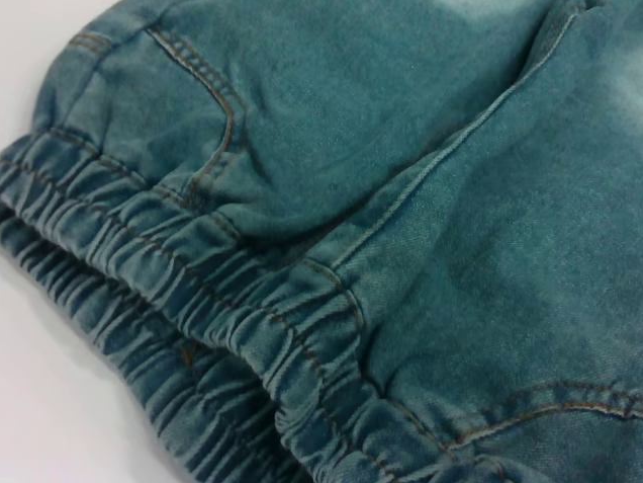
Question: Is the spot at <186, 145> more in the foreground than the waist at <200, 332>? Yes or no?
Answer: no

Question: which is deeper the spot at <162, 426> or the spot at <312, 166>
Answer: Of the spot at <162, 426> and the spot at <312, 166>, the one farther from the camera is the spot at <312, 166>.

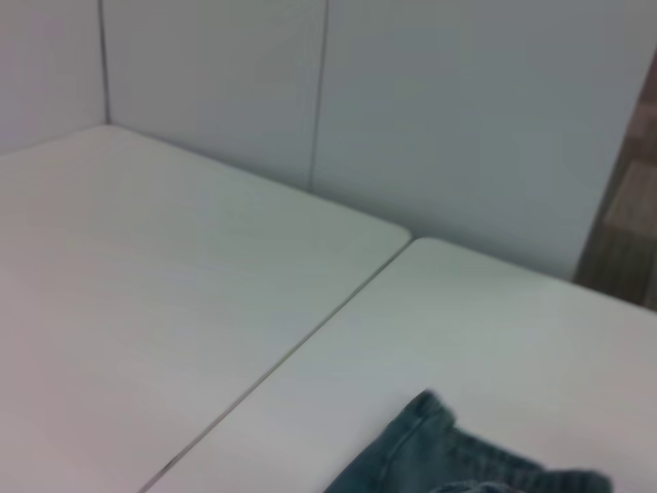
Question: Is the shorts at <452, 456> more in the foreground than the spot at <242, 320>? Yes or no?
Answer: yes

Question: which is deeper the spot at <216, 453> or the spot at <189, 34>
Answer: Of the spot at <216, 453> and the spot at <189, 34>, the one farther from the camera is the spot at <189, 34>.

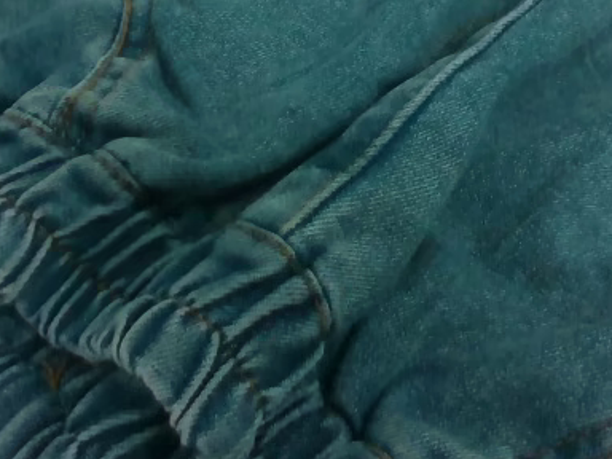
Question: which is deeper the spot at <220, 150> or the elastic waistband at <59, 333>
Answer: Of the spot at <220, 150> and the elastic waistband at <59, 333>, the one farther from the camera is the spot at <220, 150>.

